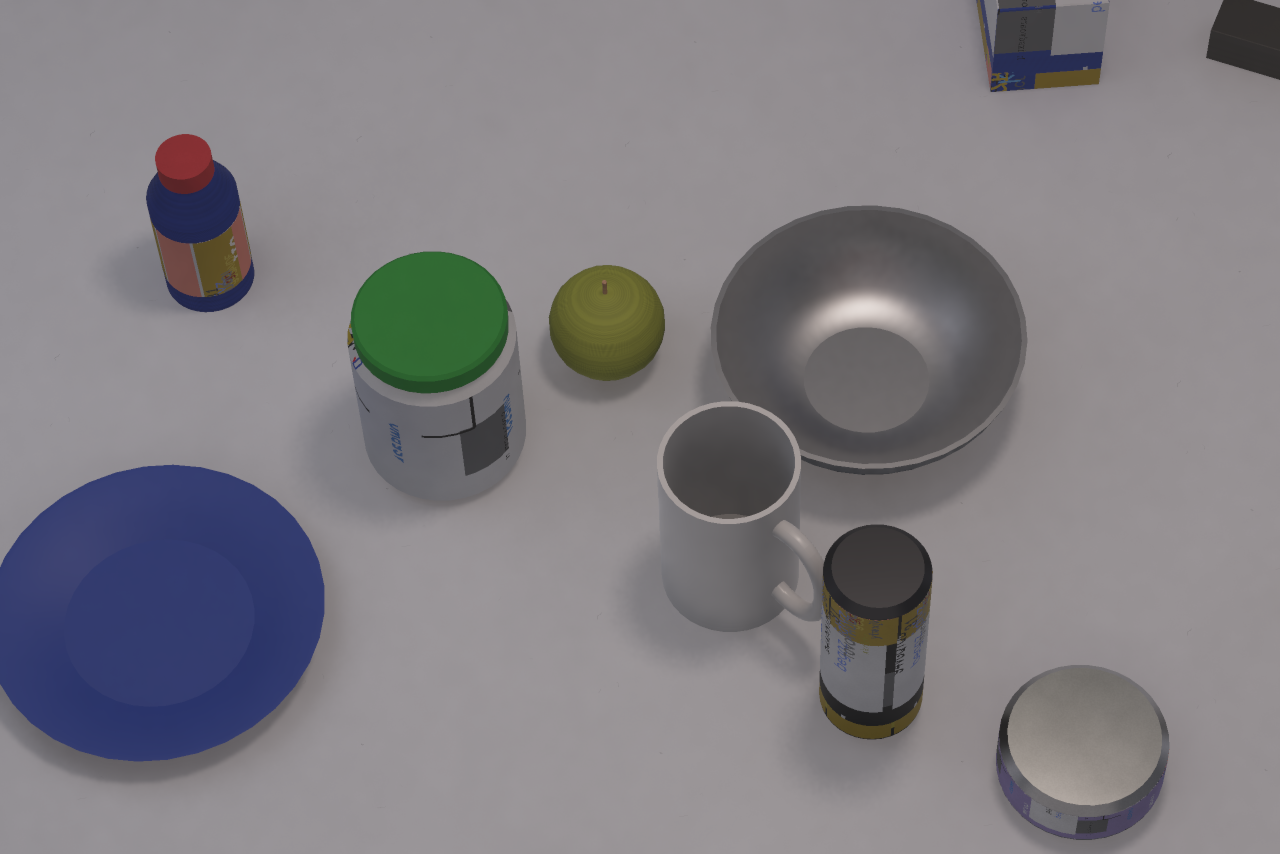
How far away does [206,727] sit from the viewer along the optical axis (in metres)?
1.822

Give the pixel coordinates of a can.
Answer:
[874, 630]

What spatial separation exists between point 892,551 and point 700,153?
377mm

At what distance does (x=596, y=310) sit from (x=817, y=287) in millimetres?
133

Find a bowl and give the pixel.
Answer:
(871, 337)

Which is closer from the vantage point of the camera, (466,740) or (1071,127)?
(466,740)

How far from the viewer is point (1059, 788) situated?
176.7 centimetres

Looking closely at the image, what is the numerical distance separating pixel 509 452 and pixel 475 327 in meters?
0.098

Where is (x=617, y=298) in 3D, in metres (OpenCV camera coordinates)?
(-0.012, -0.069, 1.903)

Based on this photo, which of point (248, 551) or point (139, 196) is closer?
point (248, 551)

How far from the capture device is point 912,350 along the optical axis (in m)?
1.944

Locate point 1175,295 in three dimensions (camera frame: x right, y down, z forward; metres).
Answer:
(0.295, -0.072, 1.964)

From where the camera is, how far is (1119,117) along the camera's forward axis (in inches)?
79.90

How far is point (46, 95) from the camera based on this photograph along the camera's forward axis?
2.059 metres

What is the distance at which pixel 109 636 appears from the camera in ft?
6.113

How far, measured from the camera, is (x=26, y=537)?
188.2cm

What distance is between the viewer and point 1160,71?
204.6 centimetres

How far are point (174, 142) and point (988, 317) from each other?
1.465 feet
